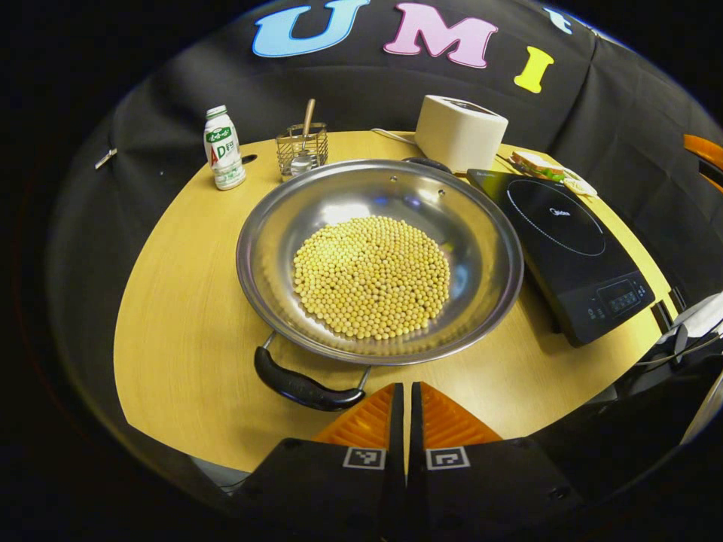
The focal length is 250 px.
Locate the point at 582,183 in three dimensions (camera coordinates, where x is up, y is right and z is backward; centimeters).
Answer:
(28.5, 57.3, -40.9)

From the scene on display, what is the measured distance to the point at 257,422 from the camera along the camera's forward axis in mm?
167

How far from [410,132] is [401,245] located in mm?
547

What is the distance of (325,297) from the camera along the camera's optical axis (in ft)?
0.769

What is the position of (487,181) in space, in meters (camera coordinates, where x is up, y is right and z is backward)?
(0.166, 0.192, -0.326)

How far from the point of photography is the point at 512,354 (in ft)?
0.670

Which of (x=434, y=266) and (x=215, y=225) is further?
(x=215, y=225)

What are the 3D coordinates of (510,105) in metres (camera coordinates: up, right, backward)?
(0.729, 0.501, -0.573)

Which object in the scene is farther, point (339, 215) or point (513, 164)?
point (513, 164)

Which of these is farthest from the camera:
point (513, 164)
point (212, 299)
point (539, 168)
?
point (513, 164)

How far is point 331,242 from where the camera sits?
276 mm

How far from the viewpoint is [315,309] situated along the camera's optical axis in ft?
0.742

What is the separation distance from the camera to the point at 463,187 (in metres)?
0.252

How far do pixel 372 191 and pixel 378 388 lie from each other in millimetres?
251

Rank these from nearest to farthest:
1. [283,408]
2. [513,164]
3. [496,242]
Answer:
[283,408], [496,242], [513,164]

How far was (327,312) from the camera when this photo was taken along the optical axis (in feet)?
0.739

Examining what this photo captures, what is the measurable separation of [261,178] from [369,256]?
331 mm

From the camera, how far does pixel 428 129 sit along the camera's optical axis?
432 millimetres

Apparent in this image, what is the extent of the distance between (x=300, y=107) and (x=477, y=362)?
32.49 inches

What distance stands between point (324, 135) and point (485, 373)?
464 millimetres

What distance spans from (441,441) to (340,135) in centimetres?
70.3

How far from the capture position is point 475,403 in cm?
17.6

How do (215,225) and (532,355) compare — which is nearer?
(532,355)
